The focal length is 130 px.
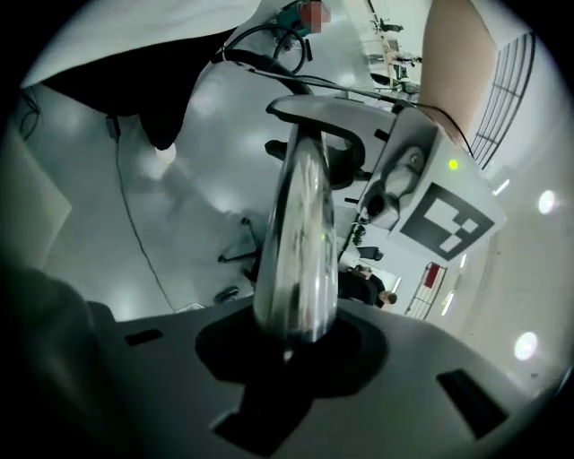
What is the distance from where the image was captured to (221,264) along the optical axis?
45.26 inches

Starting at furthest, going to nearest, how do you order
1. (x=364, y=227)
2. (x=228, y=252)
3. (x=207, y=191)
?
(x=364, y=227) > (x=228, y=252) > (x=207, y=191)

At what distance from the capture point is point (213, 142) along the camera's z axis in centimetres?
76.9

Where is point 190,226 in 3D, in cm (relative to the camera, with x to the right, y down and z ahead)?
(-74.8, -1.3, 85.7)

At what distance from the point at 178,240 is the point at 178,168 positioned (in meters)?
0.51

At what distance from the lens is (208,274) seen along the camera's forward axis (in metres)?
1.07

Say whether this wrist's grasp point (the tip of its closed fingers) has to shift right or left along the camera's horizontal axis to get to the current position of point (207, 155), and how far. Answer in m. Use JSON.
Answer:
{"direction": "left", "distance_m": 0.579}

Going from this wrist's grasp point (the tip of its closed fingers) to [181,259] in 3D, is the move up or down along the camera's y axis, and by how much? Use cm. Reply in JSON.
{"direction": "down", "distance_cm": 19.2}

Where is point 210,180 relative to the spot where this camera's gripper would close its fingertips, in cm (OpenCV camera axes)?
(-58.6, -39.7, 75.4)

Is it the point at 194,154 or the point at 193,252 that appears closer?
the point at 194,154

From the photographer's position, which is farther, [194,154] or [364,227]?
[364,227]

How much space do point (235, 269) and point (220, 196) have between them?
74.4 cm

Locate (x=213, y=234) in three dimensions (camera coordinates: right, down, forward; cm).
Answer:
(-64.3, 5.2, 101.6)

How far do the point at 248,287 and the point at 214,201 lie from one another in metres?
1.10

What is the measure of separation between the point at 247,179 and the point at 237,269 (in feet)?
2.92

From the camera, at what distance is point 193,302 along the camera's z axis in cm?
101.9

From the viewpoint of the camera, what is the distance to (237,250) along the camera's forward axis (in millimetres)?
1240

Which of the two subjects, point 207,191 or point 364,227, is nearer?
point 207,191

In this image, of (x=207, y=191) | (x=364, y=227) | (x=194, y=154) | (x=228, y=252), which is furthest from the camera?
(x=364, y=227)

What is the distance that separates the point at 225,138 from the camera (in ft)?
2.67

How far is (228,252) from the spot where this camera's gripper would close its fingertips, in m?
1.23

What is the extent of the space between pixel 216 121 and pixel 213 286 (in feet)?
4.59

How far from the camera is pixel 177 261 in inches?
33.14

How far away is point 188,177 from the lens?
2.449 feet

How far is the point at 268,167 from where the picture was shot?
3.852 ft

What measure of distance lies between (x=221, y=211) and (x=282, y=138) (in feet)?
2.83

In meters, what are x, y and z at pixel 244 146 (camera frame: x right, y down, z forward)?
(-0.379, -0.644, 0.940)
